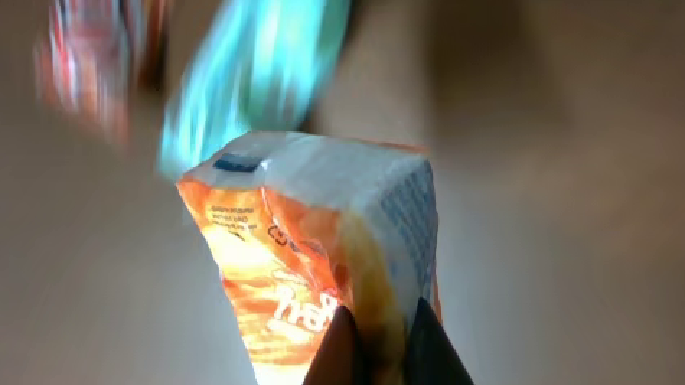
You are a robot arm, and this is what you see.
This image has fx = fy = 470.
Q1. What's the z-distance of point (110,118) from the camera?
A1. Looks like 234 mm.

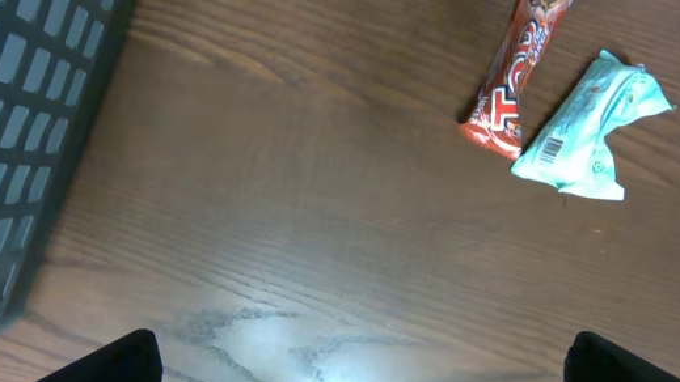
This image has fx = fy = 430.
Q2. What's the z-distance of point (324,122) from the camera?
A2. Looks like 362 mm.

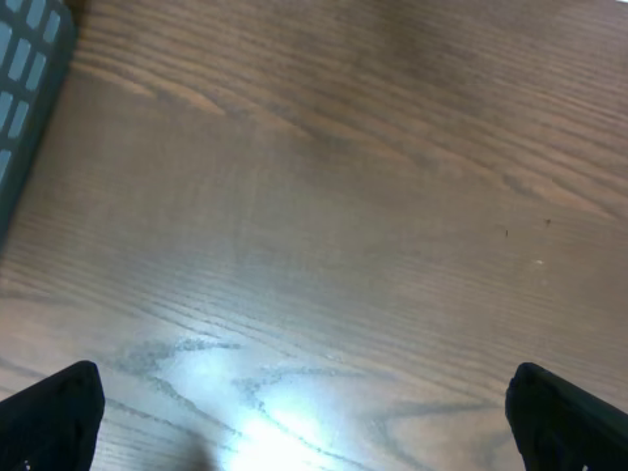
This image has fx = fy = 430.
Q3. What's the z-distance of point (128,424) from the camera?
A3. Looks like 354 mm.

